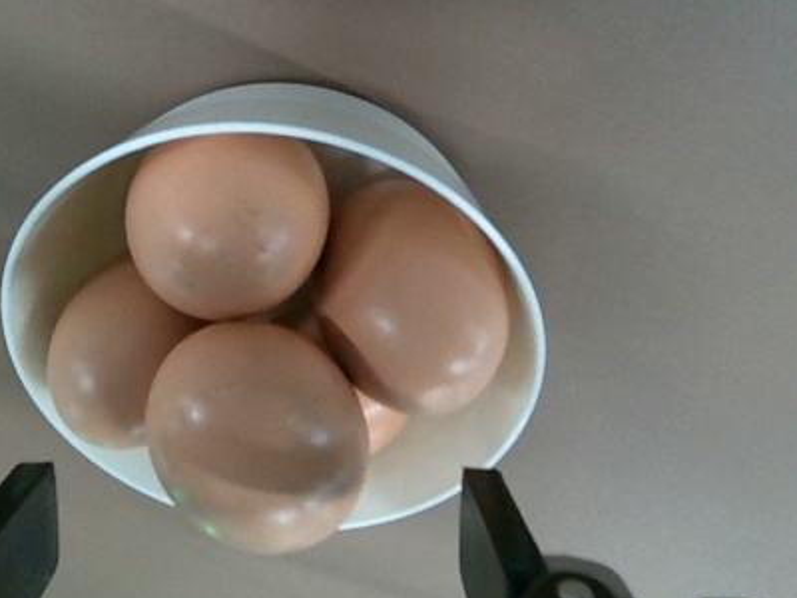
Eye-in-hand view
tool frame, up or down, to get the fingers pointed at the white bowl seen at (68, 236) Up.
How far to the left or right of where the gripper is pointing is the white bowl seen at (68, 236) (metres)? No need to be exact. 0.05 metres to the left.
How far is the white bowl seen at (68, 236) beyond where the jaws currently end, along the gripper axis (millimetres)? About 18 millimetres.
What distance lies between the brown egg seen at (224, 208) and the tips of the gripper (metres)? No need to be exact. About 0.06 metres.
